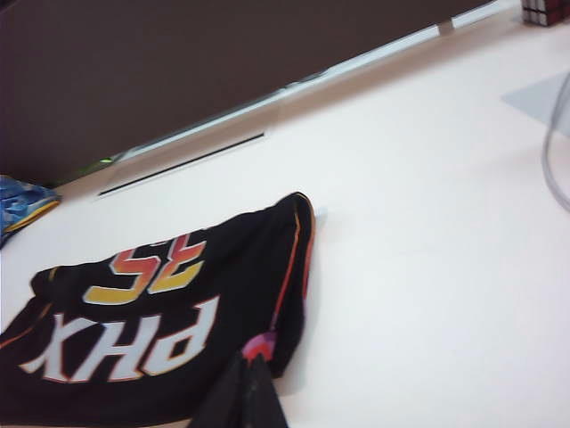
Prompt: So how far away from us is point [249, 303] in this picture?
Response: Roughly 34.9 cm

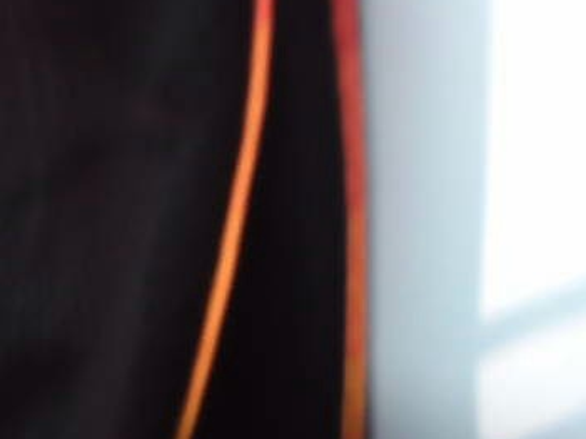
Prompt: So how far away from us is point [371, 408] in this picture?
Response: Roughly 10.7 cm

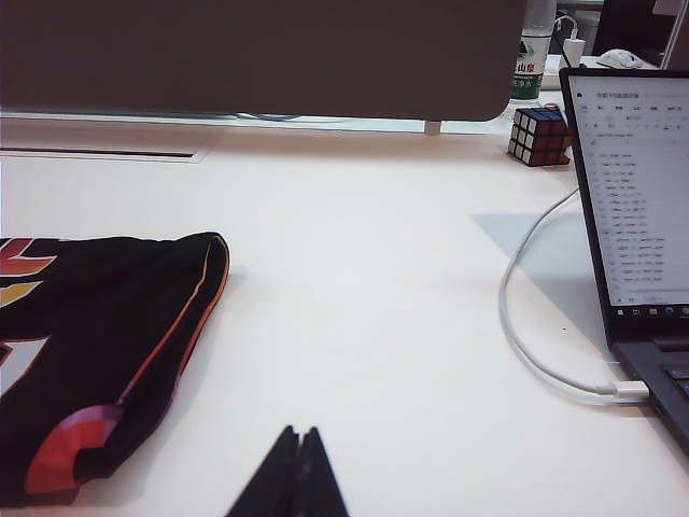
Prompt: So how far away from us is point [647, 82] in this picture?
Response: Roughly 36.6 cm

